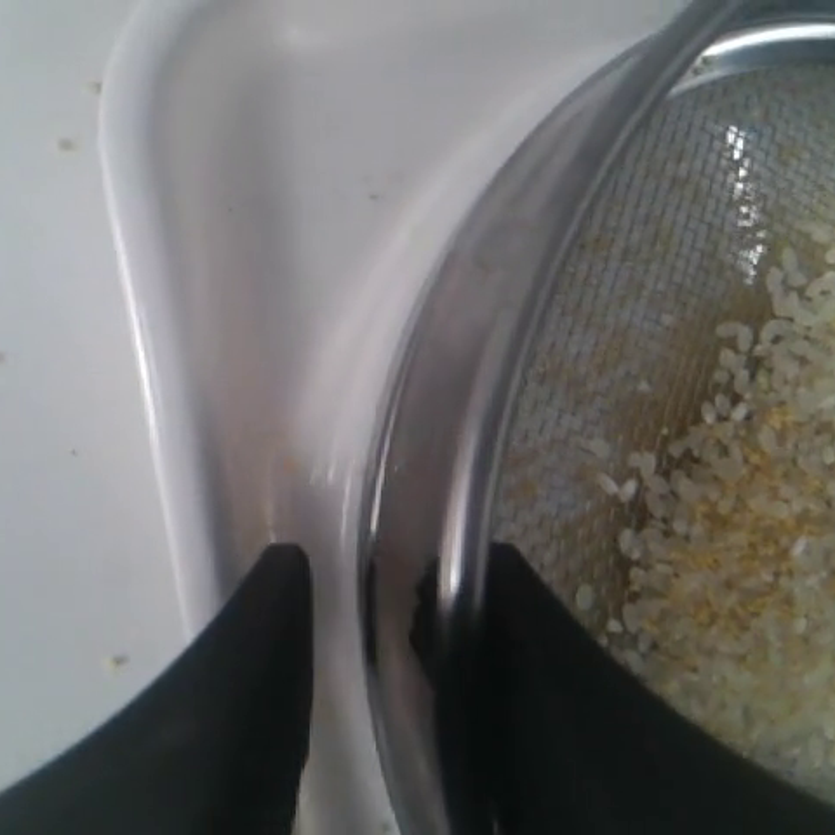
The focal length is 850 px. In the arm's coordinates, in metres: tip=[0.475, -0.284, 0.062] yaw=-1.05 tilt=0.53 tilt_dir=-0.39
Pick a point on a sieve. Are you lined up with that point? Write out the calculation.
Sieve: pixel (621, 239)
Spot straight below the gripper: (390, 607)
Gap right in the image ≈ 0.047 m
Gap up in the image ≈ 0.055 m
Image right, in the arm's axes = (cos(yaw), sin(yaw)) = (cos(-1.05), sin(-1.05)) = (0.498, -0.867)
Image up, in the arm's axes = (-sin(yaw), cos(yaw)) = (0.867, 0.498)
Move = gap right × image right + gap up × image up = 0.047 × (0.498, -0.867) + 0.055 × (0.867, 0.498) = (0.071, -0.013) m
Goal = tip + move = (0.475, -0.284) + (0.071, -0.013) = (0.546, -0.297) m
Length of the move = √(0.071² + (-0.013)²) = 0.072 m
Lined up (within 0.02 m)? 0.072 ≥ 0.02, so no
